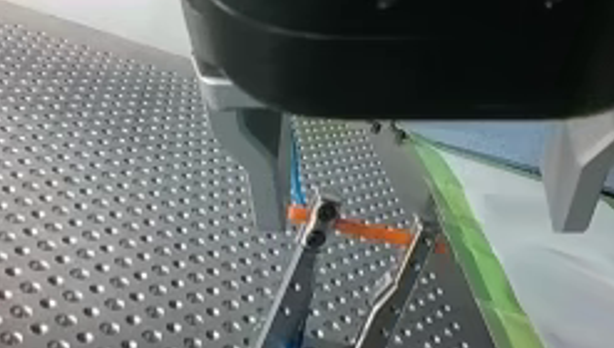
Of the surface at (x=326, y=284) and the forked clip at (x=391, y=304), which is a longer way from the camera?
Answer:
the surface at (x=326, y=284)
Order the surface at (x=396, y=130) and the surface at (x=473, y=219) by distance to the camera: which is closest?
Answer:
the surface at (x=473, y=219)
distance camera the surface at (x=98, y=53)
Answer:
0.721 m
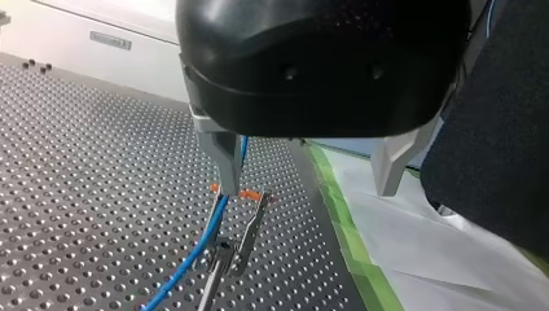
Of the surface at (x=456, y=257) and the orange-tipped forked metal clip at (x=251, y=231), which is a longer way from the camera?
Answer:
the surface at (x=456, y=257)
Order the surface at (x=163, y=231) and the surface at (x=449, y=250) by distance to the camera: which is closest?
Answer:
the surface at (x=163, y=231)
distance camera the surface at (x=517, y=170)
Answer:
0.758 m
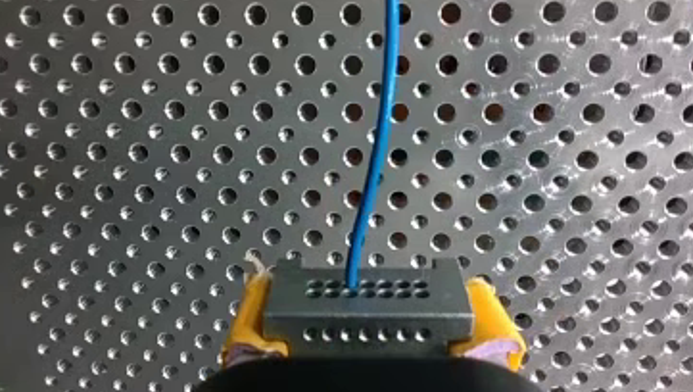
Of the surface at (x=644, y=97) and the dark connector at (x=369, y=300), which is a longer way from the camera?
Answer:
the surface at (x=644, y=97)
distance camera the surface at (x=87, y=133)
Answer:
0.272 m
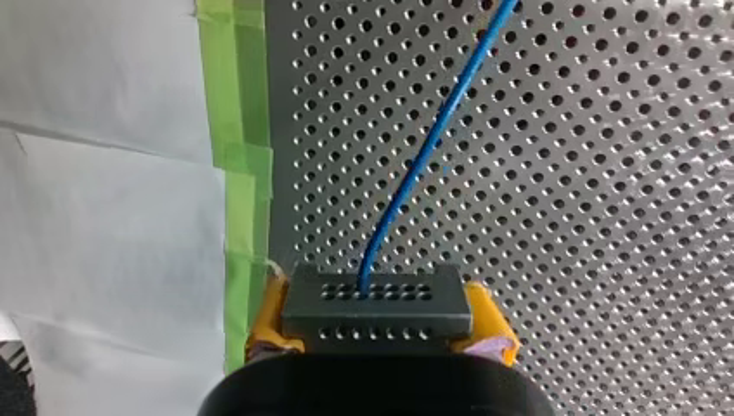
Of the surface at (x=504, y=163) and the surface at (x=149, y=252), which is a longer way from the camera?
Answer:
the surface at (x=149, y=252)
distance camera the surface at (x=459, y=71)
Answer:
0.374 m
